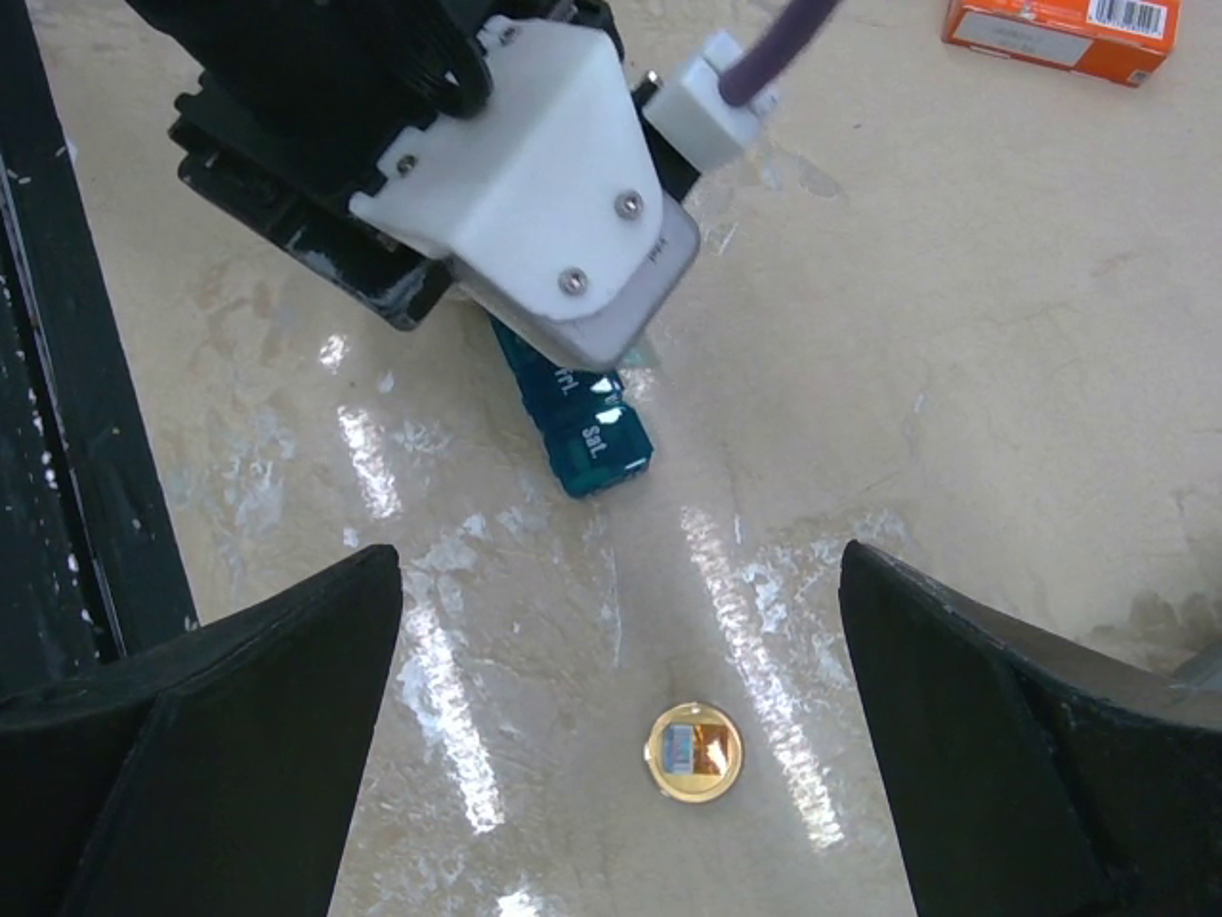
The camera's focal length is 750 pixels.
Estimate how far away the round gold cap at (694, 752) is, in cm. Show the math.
Physical size ≈ 3.6 cm
Edge pixels: (694, 703), (694, 801)
Size in the image = 801 - 703 = 98 px
Distance from the camera = focal length × physical size / size in the image = 750 × 3.6 / 98 = 27.6 cm
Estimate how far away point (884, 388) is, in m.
0.33
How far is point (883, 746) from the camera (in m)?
0.12
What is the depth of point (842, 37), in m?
0.37
